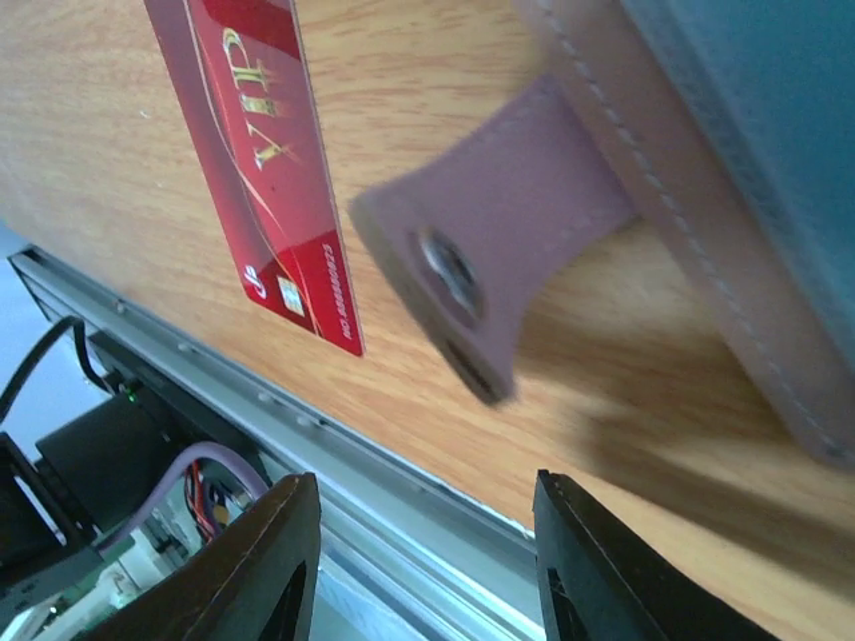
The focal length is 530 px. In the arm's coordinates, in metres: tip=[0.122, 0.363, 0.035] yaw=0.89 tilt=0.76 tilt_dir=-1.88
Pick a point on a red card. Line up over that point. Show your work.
Red card: pixel (233, 56)
Where the gripper would land: (507, 420)
Gap right in the picture ~ -0.073 m
Gap up in the picture ~ 0.059 m
Picture right, in the arm's axes = (cos(yaw), sin(yaw)) = (cos(0.89), sin(0.89)) = (0.629, 0.777)
Picture up, in the arm's axes = (-sin(yaw), cos(yaw)) = (-0.777, 0.629)
Move = gap right * picture right + gap up * picture up = -0.073 * (0.629, 0.777) + 0.059 * (-0.777, 0.629) = (-0.092, -0.020) m
Target = tip + move = (0.122, 0.363) + (-0.092, -0.020) = (0.030, 0.343) m
Length of the move = sqrt((-0.092)**2 + (-0.020)**2) = 0.094 m
Lined up already (within 0.02 m)? 0.094 >= 0.02, so no
